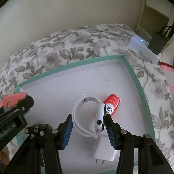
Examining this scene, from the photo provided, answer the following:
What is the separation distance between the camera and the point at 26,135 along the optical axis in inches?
5.62

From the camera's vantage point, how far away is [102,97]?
6.54 inches

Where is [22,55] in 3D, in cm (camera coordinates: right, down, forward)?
(-31.0, -16.1, 28.9)

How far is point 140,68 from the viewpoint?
0.623 ft

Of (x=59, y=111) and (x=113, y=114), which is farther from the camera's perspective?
(x=59, y=111)

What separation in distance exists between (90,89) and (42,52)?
0.236m

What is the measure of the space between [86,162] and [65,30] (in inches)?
18.67

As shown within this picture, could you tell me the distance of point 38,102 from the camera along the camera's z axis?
0.177m

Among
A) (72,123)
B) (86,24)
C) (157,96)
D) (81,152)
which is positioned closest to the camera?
(72,123)

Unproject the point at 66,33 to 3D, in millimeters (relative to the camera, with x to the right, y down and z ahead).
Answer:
(-88, -233, 295)

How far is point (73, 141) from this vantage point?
135mm

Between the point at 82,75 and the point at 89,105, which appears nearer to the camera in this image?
the point at 89,105

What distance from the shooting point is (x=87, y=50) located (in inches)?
8.87

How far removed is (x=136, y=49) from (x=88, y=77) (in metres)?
0.198

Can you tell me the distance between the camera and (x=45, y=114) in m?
0.163

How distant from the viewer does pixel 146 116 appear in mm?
125

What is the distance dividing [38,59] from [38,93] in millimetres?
129
